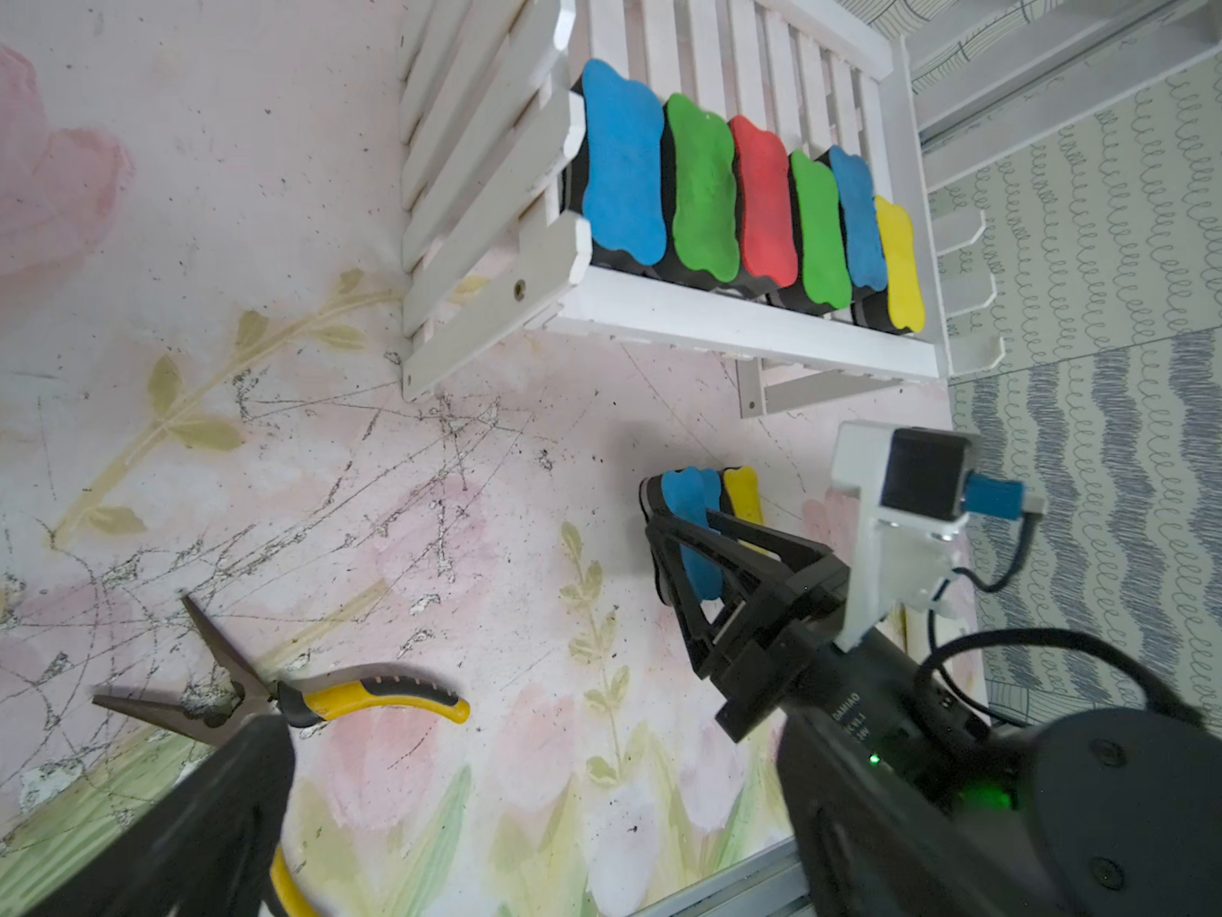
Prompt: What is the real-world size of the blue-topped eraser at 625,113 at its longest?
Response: approx. 6.6 cm

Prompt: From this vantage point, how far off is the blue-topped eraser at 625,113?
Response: approx. 19.4 cm

